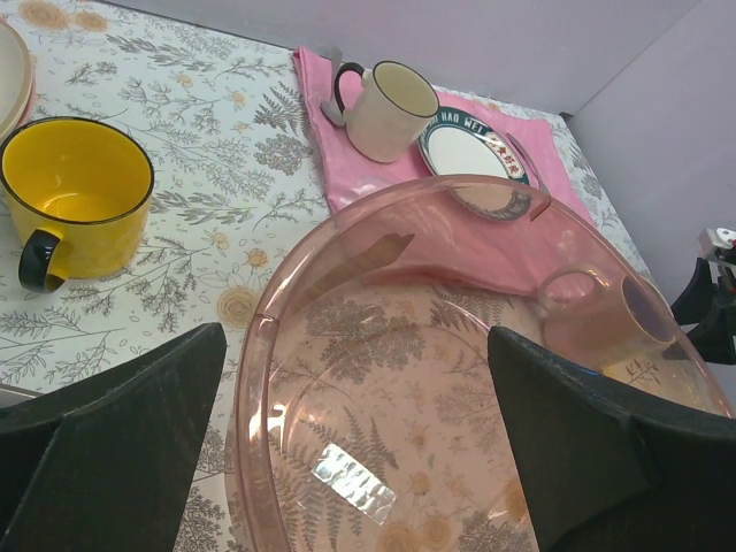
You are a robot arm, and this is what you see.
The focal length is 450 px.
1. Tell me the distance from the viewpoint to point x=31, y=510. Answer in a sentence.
From the viewpoint of this photo, point x=31, y=510 is 6 cm away.
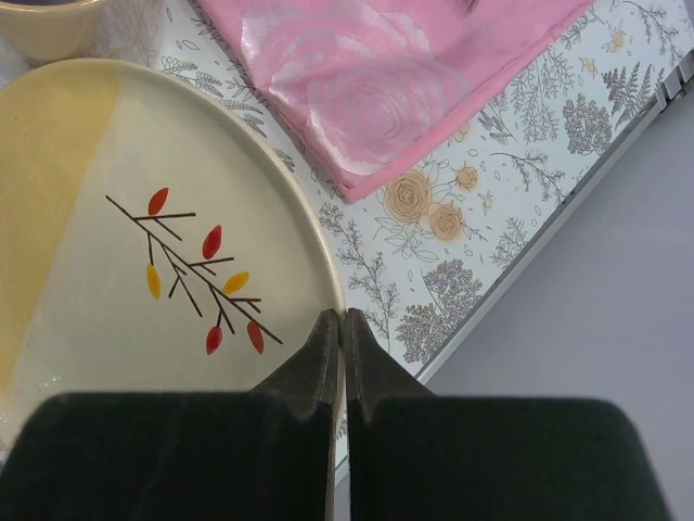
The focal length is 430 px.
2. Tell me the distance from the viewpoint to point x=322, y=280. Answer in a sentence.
From the viewpoint of this photo, point x=322, y=280 is 15 cm away.
